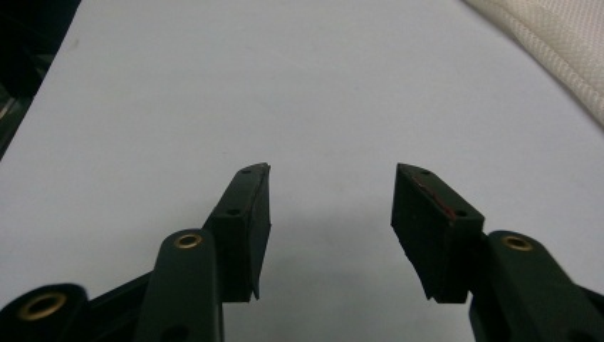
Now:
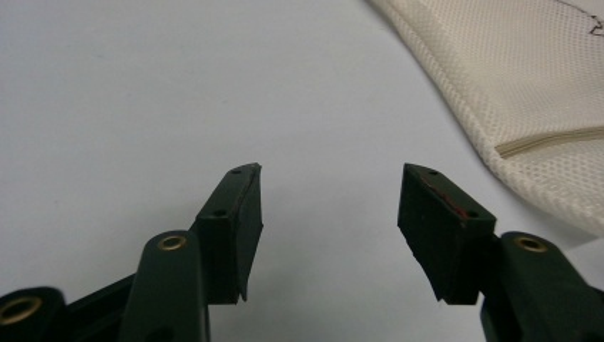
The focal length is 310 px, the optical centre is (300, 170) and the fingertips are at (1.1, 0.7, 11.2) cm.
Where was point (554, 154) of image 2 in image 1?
out of view
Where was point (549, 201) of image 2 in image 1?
out of view
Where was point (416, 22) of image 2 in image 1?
[540, 26]
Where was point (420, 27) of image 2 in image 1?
[545, 32]
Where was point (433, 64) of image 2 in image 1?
[562, 66]
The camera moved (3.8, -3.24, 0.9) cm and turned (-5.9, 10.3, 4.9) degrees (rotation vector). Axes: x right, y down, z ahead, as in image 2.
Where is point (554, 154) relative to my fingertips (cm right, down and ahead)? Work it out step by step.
In image 1: out of view, so can't triangulate
Depth: about 18.6 cm
Right of the camera: about 15.5 cm
Down from the camera: about -1.0 cm
Offset = (right, down, depth) - fingertips = (15.5, -1.0, 18.6) - (1.1, 0.7, 11.2) = (14.4, -1.7, 7.4) cm
Between the fingers? no
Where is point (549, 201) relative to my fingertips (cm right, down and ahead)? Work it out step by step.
In image 1: out of view, so can't triangulate
Depth: about 16.4 cm
Right of the camera = (x - centre x) * depth / focal length = (549 - 300) * 16.4 / 310 = 13.2 cm
Down from the camera = (y - centre y) * depth / focal length = (201 - 170) * 16.4 / 310 = 1.6 cm
Offset = (right, down, depth) - fingertips = (13.2, 1.6, 16.4) - (1.1, 0.7, 11.2) = (12.1, 0.9, 5.2) cm
Between the fingers? no
